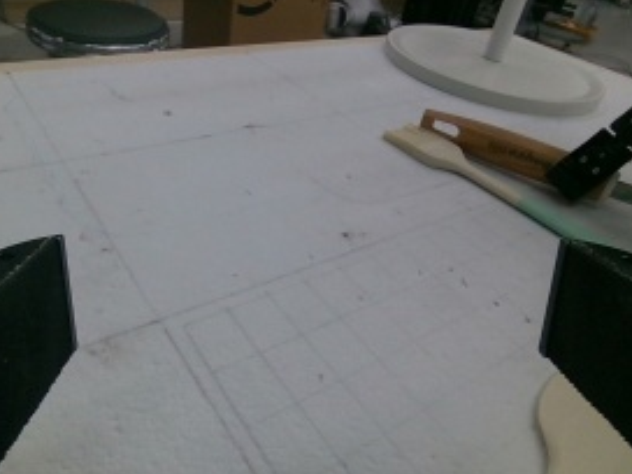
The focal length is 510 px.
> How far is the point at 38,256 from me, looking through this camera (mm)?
76 millimetres
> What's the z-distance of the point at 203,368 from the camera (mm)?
176 millimetres
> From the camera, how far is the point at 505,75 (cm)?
48.1 centimetres
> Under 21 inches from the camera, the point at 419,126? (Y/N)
Y
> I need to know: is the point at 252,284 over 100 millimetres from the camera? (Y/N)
Y
